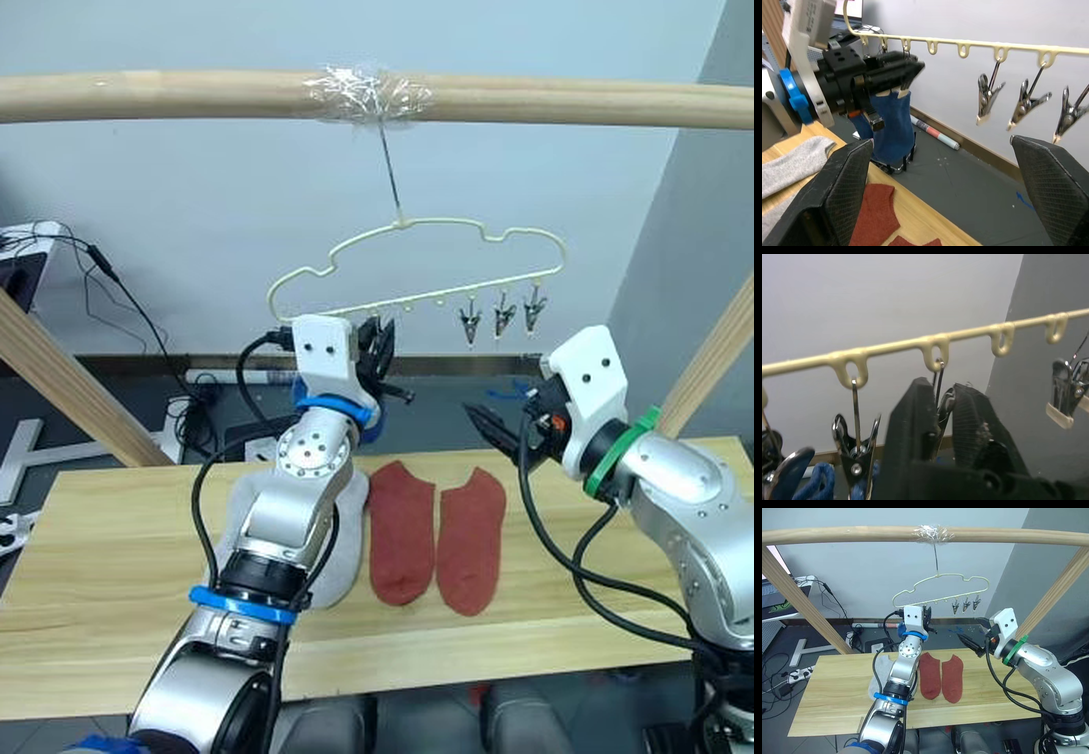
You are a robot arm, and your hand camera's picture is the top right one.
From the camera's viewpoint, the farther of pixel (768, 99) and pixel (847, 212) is pixel (768, 99).
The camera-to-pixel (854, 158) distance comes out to three inches.
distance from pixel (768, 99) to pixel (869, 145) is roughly four inches
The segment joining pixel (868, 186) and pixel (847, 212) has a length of thirteen inches.
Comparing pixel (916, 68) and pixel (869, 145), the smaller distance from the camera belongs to pixel (869, 145).
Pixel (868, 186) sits fourteen inches from the camera.
